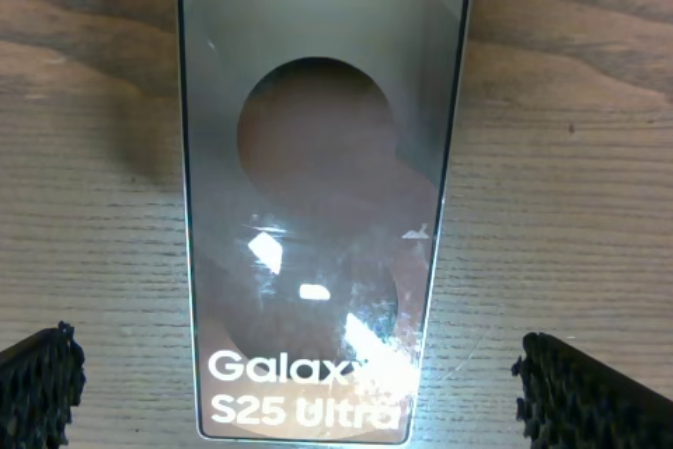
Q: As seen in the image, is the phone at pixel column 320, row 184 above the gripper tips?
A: yes
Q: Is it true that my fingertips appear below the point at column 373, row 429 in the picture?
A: no
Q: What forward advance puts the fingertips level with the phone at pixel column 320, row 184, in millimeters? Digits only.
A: 51
